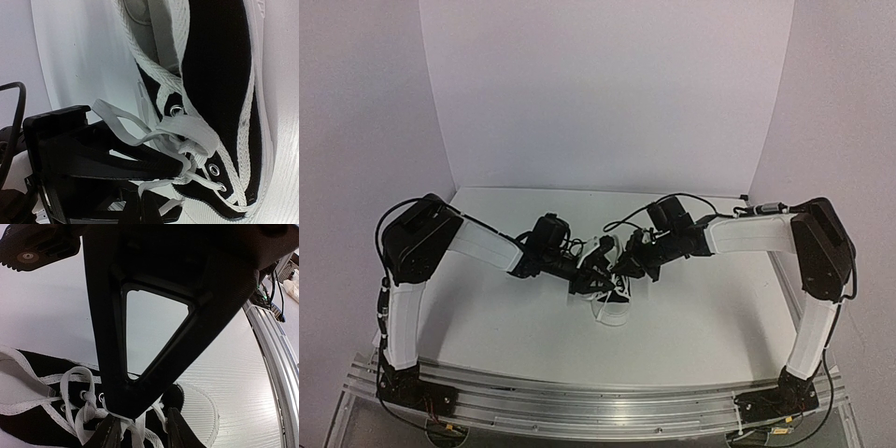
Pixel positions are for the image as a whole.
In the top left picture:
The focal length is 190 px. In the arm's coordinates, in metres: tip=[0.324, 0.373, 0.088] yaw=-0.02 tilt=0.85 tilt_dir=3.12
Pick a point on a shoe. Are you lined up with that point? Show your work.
Shoe: pixel (218, 52)
Where the gripper would land if lowered straight down: (192, 158)
Error right in the picture ≈ 0.014 m
Error up in the picture ≈ 0.074 m
Picture right, in the arm's axes = (cos(yaw), sin(yaw)) = (cos(-0.02), sin(-0.02)) = (1.000, -0.020)
Picture up, in the arm's axes = (-sin(yaw), cos(yaw)) = (0.020, 1.000)
Move = error right · picture right + error up · picture up = 0.014 · (1.000, -0.020) + 0.074 · (0.020, 1.000) = (0.015, 0.074) m
New position = tip + move = (0.324, 0.373) + (0.015, 0.074) = (0.339, 0.447) m
Distance to move = √(0.015² + 0.074²) = 0.076 m
Lined up (within 0.02 m)? 0.076 ≥ 0.02, so no
